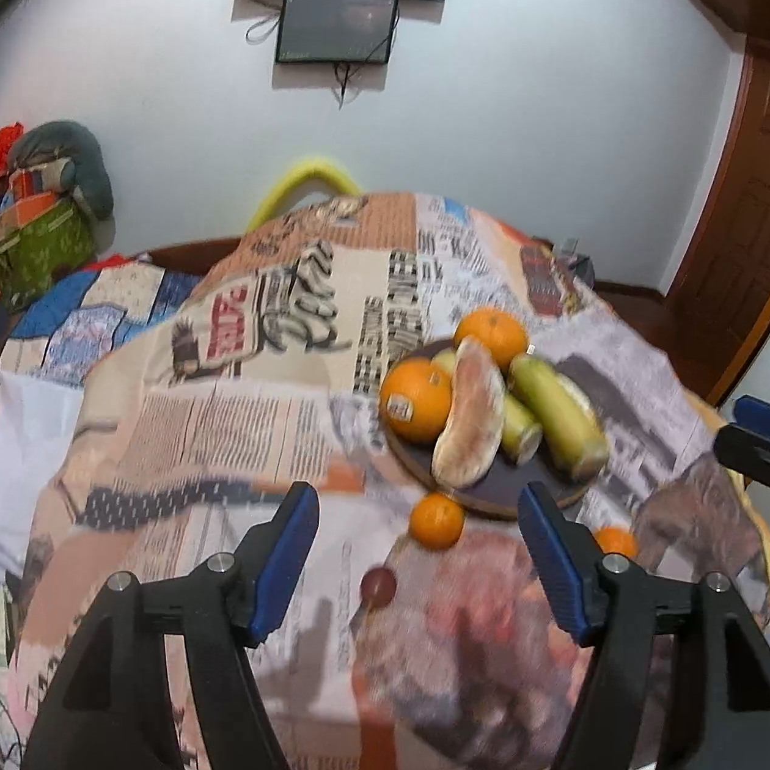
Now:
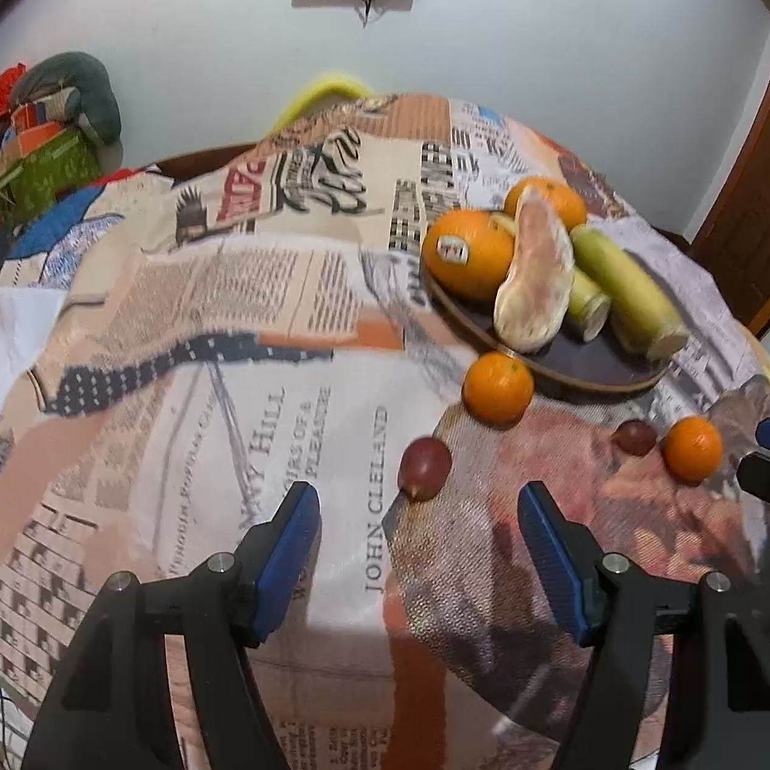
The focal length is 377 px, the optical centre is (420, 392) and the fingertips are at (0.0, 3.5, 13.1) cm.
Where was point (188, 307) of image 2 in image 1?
[192, 447]
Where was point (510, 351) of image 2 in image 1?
[448, 489]
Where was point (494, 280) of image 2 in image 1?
[436, 428]
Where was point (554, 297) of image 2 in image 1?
[486, 438]
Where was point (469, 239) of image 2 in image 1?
[413, 395]
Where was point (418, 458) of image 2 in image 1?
[372, 582]
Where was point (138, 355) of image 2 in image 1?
[154, 485]
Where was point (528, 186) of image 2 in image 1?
[467, 337]
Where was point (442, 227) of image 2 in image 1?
[392, 384]
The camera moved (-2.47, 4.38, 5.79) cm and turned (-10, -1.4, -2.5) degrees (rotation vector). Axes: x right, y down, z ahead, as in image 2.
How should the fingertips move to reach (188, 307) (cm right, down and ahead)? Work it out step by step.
In image 1: (192, 447)
Lens distortion: too large to triangulate
Depth ≈ 19.4 cm
Right of the camera ≈ -14.2 cm
Down from the camera ≈ -5.2 cm
From the fingertips = (right, down, depth) - fingertips = (-14.2, -5.2, 19.4) - (0.0, 3.5, 13.1) = (-14.2, -8.7, 6.3) cm
Between the fingers? no
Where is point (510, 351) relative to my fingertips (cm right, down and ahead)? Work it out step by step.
In image 1: (448, 489)
Lens distortion: small
Corrected for the turn = (448, 489) rotated by (10, 1.4, 2.5) degrees = (454, 423)
Parallax in y = 423 - 351 = 72 px
Pixels from centre = 423 - 392 = 31 px
Depth = (focal length × move down - pixels from centre × move ahead) / parallax = (377 × 4.38 - 31 × 5.79) / 72 = (1651.26 - 179.49) / 72 = 1471.77 / 72 = 20.4 cm
Right of the camera ≈ 5.0 cm
Down from the camera ≈ -2.3 cm
From the fingertips = (right, down, depth) - fingertips = (5.0, -2.3, 20.4) - (0.0, 3.5, 13.1) = (5.0, -5.8, 7.3) cm
Between the fingers? no
